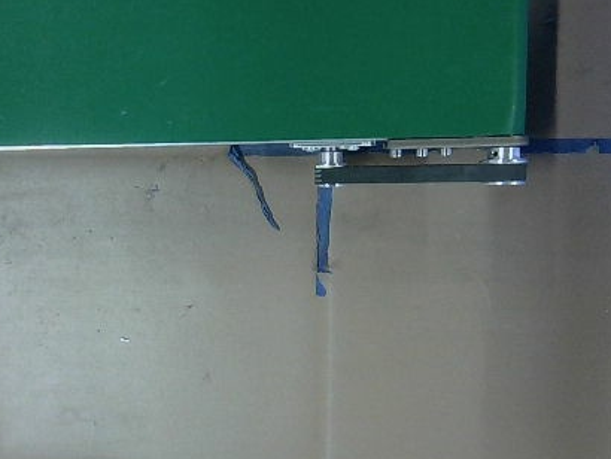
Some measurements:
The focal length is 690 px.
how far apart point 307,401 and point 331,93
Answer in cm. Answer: about 22.0 cm
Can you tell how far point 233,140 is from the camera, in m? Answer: about 0.398 m
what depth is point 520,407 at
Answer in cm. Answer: about 48.7 cm
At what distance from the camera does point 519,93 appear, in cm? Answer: about 39.5 cm
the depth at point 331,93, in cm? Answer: about 39.6 cm
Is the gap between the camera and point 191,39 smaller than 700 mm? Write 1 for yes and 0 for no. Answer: 1
